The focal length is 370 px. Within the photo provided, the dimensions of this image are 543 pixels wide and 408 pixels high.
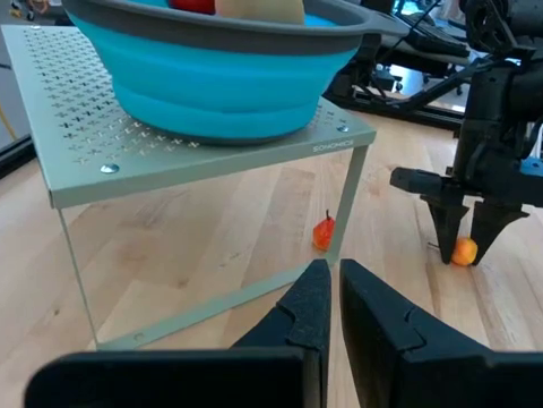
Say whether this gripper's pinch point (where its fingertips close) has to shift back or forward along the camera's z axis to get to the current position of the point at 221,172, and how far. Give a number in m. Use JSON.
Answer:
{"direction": "forward", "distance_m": 0.125}

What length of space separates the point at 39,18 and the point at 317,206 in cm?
476.4

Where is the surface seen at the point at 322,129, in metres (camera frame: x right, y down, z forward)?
(0.040, -0.057, 0.278)

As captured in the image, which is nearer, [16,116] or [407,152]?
[407,152]

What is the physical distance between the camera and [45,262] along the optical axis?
1.123 feet

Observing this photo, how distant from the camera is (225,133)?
0.222 meters

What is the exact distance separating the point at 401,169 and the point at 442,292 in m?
0.133

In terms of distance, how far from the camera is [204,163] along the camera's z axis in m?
0.223

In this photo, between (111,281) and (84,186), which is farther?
(111,281)

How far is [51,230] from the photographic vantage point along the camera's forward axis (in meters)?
0.377

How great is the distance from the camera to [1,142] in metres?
2.134

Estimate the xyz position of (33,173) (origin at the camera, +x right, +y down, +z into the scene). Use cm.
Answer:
(-27.9, -3.5, 45.0)

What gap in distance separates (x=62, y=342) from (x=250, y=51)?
0.251 metres

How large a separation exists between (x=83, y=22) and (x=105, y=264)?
8.82 inches

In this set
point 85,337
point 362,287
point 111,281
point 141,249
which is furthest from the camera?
point 141,249

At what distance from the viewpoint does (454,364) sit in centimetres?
4.0

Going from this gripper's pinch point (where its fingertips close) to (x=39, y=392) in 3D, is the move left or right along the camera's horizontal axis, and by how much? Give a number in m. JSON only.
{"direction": "left", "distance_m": 0.042}

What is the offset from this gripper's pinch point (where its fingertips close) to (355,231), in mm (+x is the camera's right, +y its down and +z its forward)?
(82, 13, 318)

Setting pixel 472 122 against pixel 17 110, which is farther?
pixel 17 110

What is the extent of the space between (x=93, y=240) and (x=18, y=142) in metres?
0.218

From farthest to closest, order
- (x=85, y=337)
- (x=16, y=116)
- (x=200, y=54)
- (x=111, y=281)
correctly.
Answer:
(x=16, y=116)
(x=111, y=281)
(x=85, y=337)
(x=200, y=54)

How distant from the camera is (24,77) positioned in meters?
0.290

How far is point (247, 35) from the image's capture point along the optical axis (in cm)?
16.7

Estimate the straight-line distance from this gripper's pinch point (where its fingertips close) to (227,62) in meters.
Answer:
0.120

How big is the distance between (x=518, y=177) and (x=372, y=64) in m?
0.527

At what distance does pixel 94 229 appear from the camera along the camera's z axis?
0.384m

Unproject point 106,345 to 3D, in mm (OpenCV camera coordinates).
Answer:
(-123, 106, 282)
